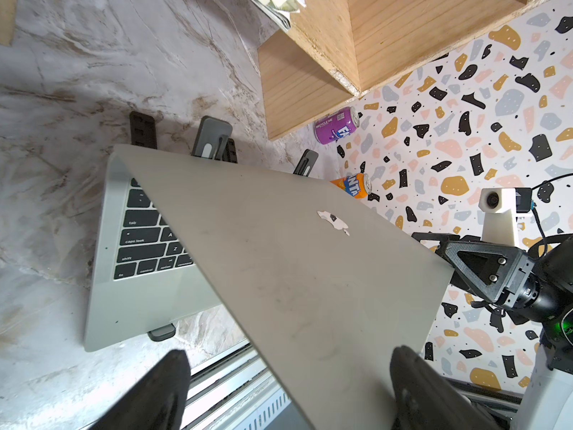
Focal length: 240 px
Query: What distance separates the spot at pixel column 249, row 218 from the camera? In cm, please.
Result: 16.0
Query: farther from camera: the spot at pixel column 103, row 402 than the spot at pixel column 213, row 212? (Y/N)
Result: Y
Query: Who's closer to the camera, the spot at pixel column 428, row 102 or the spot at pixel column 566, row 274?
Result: spot at pixel column 566, row 274
